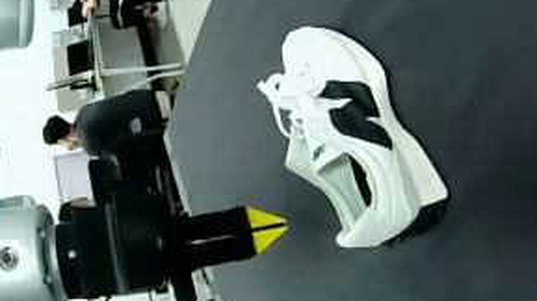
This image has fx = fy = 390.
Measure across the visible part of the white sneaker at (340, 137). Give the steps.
Real span ≈ 13.1 cm
Endpoints: (287, 166), (391, 110)
Apparent span = √((391 − 287)² + (166 − 110)²) = 118 px
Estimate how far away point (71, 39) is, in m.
3.536
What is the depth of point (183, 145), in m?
1.146
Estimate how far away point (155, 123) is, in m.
2.426
